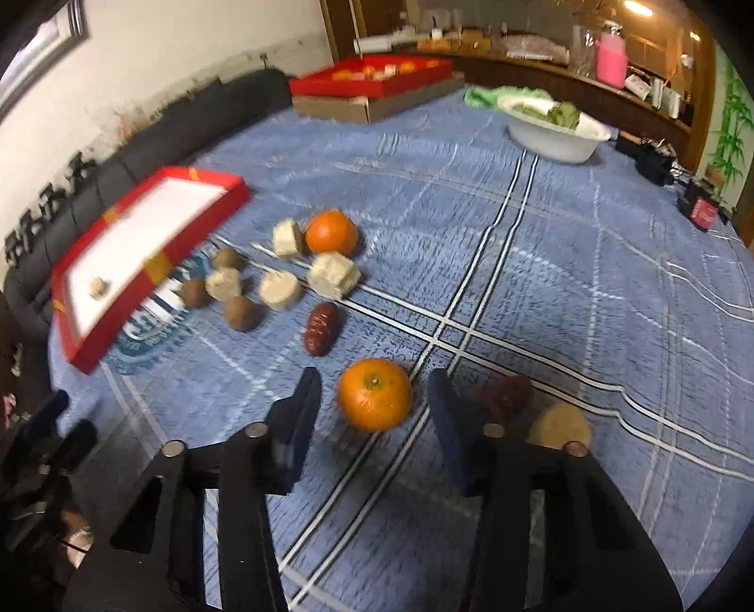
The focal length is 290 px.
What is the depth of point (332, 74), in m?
0.478
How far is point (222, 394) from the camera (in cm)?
14.8
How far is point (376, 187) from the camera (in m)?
0.251
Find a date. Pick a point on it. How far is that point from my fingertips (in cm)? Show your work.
Where the fingertips would meet: pixel (375, 386), depth: about 12.9 cm
Date: pixel (321, 326), depth: about 15.3 cm
Forward = object depth - fingertip depth = 15.3 - 12.9 = 2.4 cm
Right of the fingertips: about -2.9 cm
Down from the fingertips: about -2.6 cm
Total distance = sqrt(forward^2 + right^2 + down^2) = sqrt(2.4^2 + (-2.9)^2 + (-2.6)^2) = 4.6 cm
